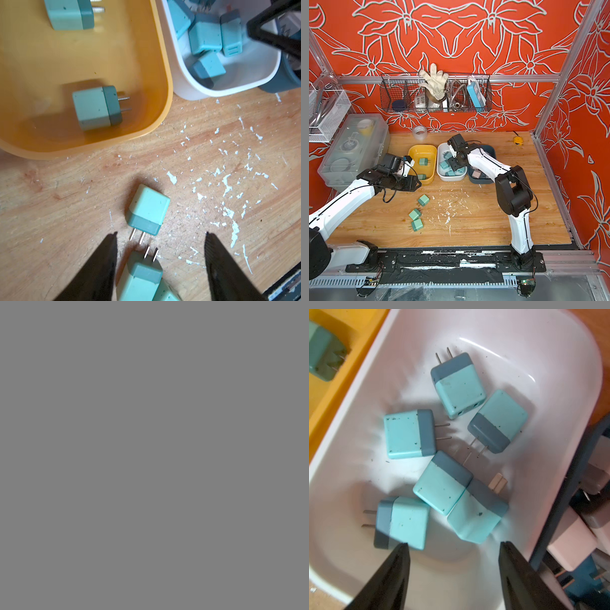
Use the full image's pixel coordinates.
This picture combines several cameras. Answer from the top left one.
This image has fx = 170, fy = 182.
lateral correction for the yellow tray at <163, 77> ... 0.2 inches to the right.
Wrist camera up/down from the gripper's centerline toward the yellow tray at <163, 77> ... Up.
camera range to the yellow tray at <163, 77> ... 7.0 inches.
